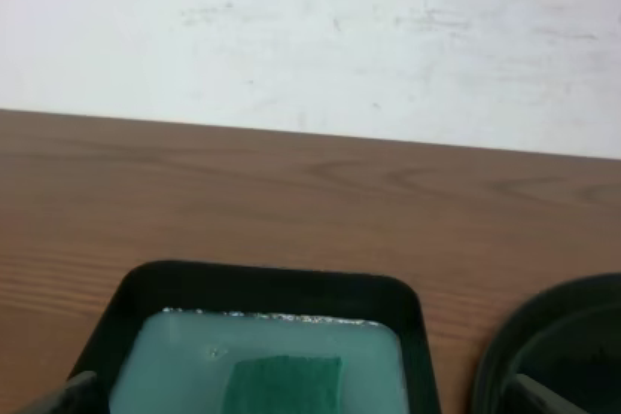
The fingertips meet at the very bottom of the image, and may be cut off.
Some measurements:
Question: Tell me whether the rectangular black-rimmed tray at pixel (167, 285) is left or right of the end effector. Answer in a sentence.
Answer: Relative to my fingers, the rectangular black-rimmed tray is on my left.

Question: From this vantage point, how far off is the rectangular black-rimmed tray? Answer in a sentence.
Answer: The rectangular black-rimmed tray has a depth from the camera of 12.7 in.

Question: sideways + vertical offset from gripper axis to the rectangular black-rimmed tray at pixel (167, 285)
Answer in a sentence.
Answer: Move the gripper 3.6 in to the left and 4.1 in down.

